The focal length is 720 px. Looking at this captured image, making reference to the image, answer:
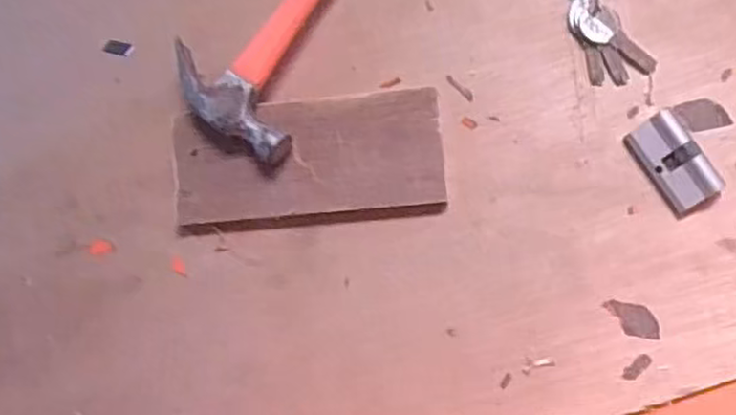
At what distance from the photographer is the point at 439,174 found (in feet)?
1.53

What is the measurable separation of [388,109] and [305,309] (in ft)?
0.47

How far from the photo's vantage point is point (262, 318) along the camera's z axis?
48.3 cm

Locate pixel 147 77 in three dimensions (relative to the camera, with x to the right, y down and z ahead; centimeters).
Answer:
(-15.1, -8.9, 49.4)

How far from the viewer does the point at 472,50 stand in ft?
1.57

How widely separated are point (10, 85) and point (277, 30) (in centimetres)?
21.4

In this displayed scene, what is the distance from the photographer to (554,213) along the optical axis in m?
0.47

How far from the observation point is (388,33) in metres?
0.49

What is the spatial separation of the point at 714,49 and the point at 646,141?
7.7 cm

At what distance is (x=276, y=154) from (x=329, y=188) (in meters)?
0.04

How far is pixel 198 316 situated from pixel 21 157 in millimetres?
174

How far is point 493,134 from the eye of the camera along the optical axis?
474 mm

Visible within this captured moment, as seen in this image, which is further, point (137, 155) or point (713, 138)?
point (137, 155)

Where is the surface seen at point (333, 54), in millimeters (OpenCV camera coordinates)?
(-24, -103, 486)

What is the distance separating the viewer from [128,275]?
0.50 meters

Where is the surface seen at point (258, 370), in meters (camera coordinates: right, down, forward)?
(-0.073, 0.109, 0.483)

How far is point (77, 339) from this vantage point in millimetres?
506

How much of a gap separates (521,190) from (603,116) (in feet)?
0.23

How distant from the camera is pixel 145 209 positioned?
0.50 metres
